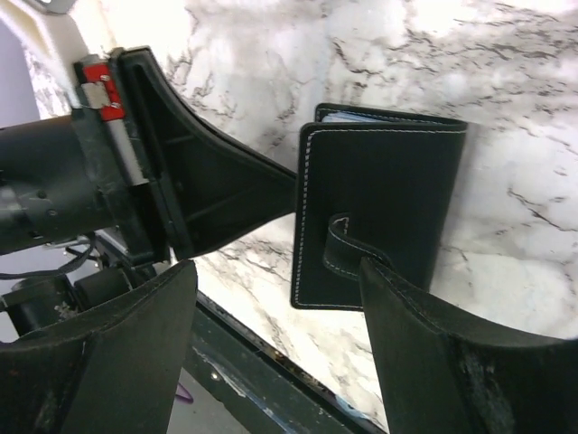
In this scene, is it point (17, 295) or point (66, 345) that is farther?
point (17, 295)

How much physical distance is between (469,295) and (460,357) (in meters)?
0.135

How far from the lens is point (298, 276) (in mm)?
181

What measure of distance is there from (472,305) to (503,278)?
0.023 metres

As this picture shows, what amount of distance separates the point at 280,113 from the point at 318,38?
51mm

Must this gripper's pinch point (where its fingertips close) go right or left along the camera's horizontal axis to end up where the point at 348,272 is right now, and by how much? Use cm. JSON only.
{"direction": "right", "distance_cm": 3.1}

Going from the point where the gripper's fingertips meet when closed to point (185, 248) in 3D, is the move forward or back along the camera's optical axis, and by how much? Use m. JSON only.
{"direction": "forward", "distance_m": 0.032}

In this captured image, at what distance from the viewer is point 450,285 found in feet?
0.611

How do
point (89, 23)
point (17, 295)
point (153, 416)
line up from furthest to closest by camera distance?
point (17, 295)
point (89, 23)
point (153, 416)

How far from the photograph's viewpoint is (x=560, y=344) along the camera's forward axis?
41 mm

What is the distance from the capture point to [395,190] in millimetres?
153

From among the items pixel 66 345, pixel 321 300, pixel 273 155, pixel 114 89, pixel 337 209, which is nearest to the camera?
pixel 66 345

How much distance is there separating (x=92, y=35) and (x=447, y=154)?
1.212 feet

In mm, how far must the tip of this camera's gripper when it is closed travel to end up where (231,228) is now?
59

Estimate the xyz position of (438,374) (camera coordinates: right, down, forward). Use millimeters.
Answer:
(30, 32, 72)

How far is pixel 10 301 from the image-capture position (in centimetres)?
37.0

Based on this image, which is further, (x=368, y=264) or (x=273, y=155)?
(x=273, y=155)

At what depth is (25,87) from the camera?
21.51 inches

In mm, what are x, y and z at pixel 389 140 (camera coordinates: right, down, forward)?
(40, -32, 144)

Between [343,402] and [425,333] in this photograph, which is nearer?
[425,333]

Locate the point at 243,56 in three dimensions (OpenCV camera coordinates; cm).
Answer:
(-3.1, -10.6, 23.0)

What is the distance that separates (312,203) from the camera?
155mm

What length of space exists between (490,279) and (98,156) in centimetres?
18.5

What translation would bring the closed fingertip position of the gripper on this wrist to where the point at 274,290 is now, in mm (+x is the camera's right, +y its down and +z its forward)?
(-8, 38, 139)

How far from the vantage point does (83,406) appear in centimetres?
6.9

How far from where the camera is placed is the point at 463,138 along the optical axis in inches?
5.82
